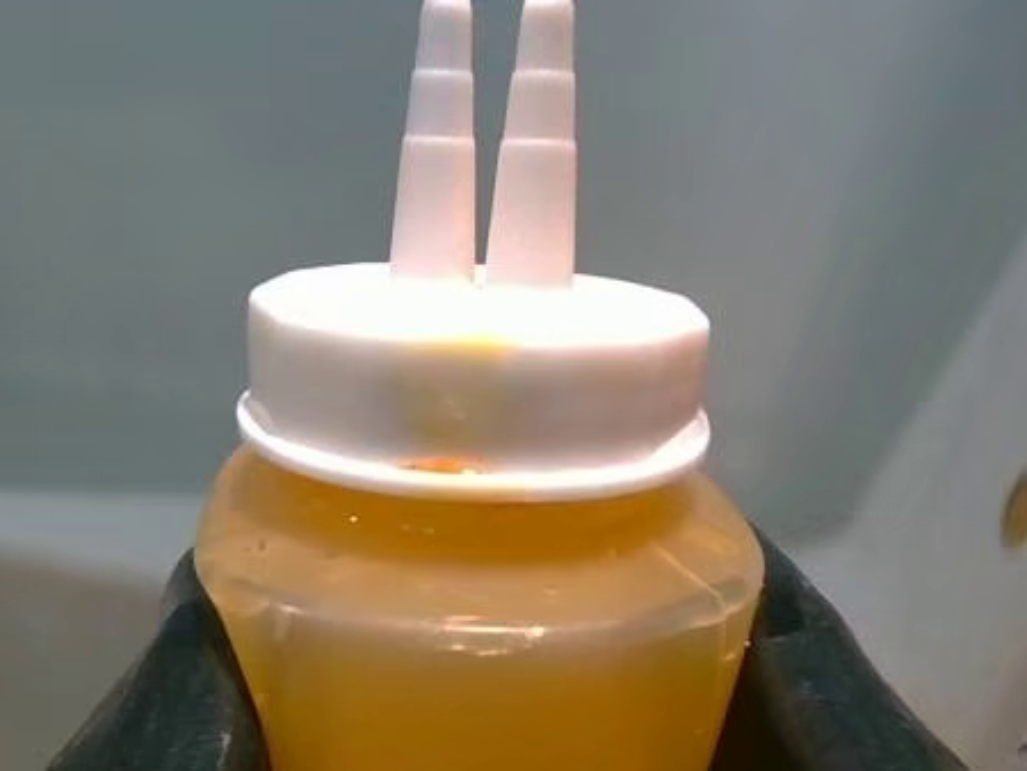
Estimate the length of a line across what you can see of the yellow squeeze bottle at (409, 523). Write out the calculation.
Physical span ≈ 4.2 cm
Opposite edges: (204, 523), (745, 523)
Span in pixels = 745 - 204 = 541 px
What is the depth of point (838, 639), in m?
0.066
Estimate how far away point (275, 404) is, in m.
0.063
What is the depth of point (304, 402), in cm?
6.1
